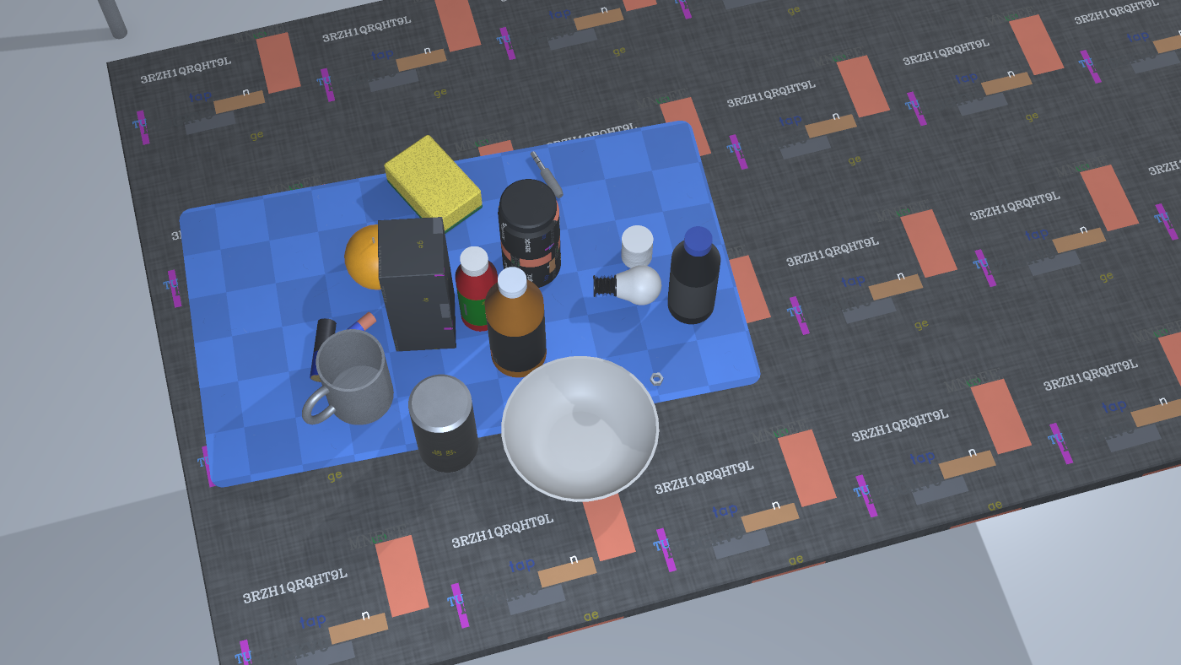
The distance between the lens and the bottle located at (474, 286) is 1.8 metres.
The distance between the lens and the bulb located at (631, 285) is 1.9 metres.
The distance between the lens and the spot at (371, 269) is 1.9 metres.
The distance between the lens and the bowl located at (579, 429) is 1.9 metres.
